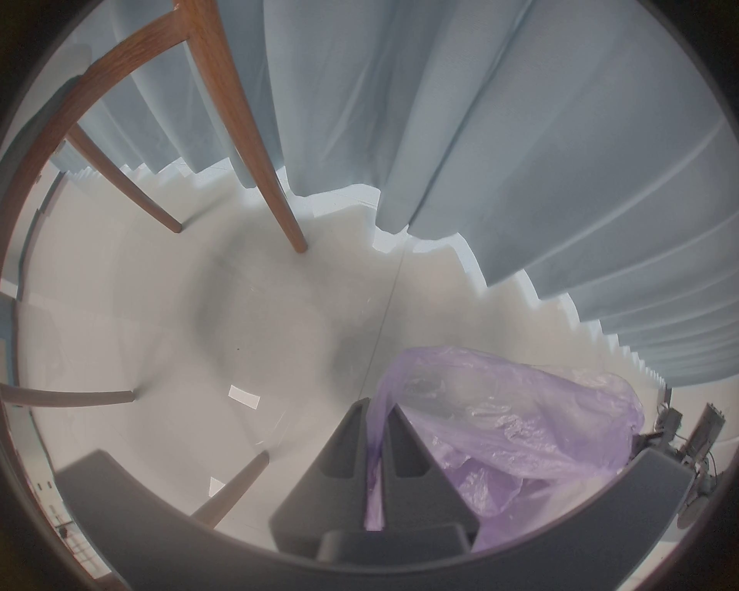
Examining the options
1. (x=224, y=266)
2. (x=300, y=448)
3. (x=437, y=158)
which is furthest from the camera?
(x=224, y=266)

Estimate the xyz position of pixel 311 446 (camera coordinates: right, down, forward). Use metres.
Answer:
(-0.106, 0.275, 0.304)

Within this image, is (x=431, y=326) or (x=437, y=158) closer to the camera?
(x=437, y=158)

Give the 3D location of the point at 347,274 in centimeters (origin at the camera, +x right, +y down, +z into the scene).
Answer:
(-4.1, -4.1, 38.6)

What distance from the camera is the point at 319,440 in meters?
0.309

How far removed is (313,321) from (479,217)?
14.32 inches

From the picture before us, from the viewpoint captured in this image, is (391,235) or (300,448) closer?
(300,448)

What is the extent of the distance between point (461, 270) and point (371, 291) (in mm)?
209

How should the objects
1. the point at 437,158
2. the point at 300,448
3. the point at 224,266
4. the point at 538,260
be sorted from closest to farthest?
the point at 437,158
the point at 538,260
the point at 300,448
the point at 224,266

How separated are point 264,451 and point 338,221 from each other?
0.487 meters

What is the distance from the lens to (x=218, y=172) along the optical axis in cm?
41.0

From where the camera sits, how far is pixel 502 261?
1.089 ft

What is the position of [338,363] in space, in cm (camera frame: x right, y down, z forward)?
(-5.6, 12.2, 34.6)

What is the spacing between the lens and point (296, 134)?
211 mm

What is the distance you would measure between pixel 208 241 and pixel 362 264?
0.356 m

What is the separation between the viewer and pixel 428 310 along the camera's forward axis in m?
0.389

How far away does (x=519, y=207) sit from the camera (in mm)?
254

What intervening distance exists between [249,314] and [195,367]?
0.541 ft

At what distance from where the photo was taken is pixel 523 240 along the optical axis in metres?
0.273

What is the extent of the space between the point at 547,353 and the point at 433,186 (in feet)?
1.646

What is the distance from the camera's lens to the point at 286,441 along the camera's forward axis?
0.984 feet

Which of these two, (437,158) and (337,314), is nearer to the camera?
(437,158)

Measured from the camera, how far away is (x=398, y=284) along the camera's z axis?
1.291ft
